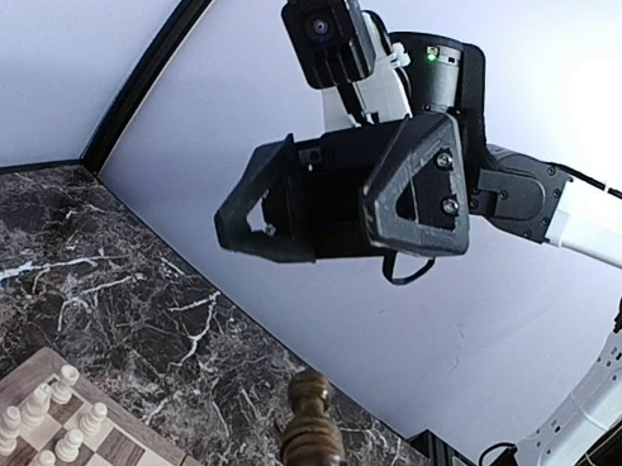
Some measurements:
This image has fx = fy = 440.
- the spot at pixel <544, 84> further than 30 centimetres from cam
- yes
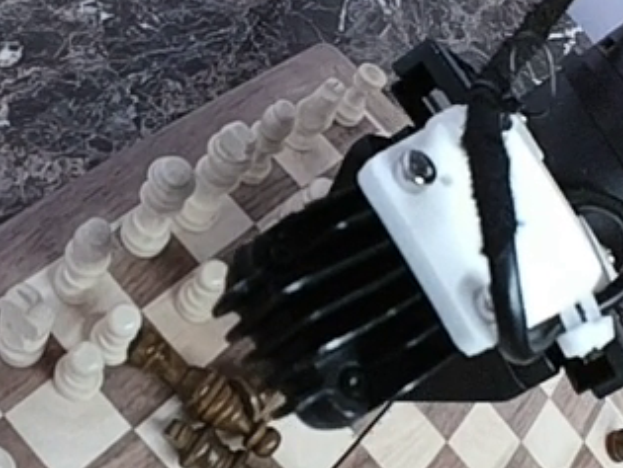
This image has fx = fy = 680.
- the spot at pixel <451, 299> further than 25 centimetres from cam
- no
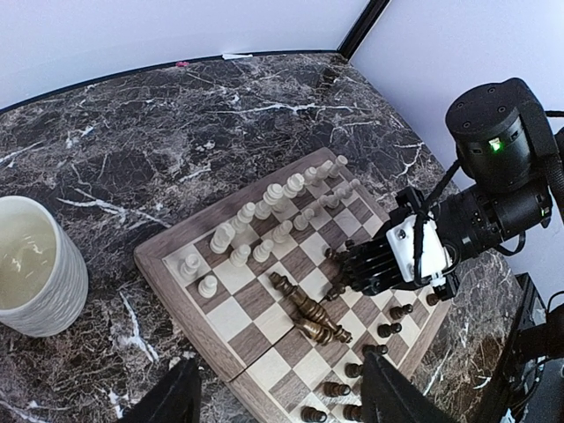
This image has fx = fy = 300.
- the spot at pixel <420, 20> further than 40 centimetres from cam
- yes
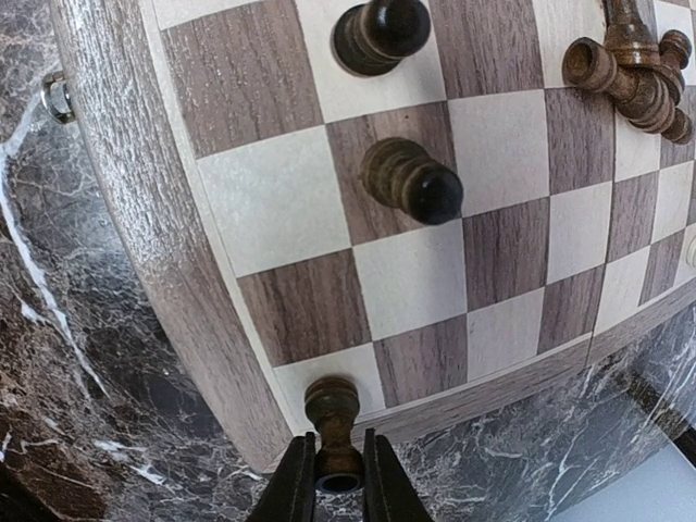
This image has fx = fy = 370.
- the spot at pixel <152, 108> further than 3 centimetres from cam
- yes
